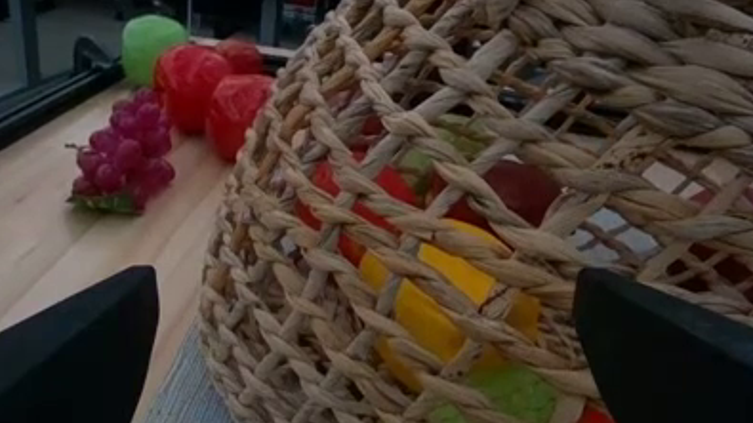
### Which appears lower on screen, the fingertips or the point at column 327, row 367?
The point at column 327, row 367 is lower in the photo.

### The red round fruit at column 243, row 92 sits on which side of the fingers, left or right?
Left, that's it.

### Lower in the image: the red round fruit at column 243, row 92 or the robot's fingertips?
In the image, the robot's fingertips appear lower than the red round fruit at column 243, row 92.

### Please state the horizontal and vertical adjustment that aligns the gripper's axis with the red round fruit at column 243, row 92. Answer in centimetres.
It's 8 cm left and 5 cm down in the gripper's frame.

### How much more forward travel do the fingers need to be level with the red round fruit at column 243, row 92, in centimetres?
Approximately 43 cm.

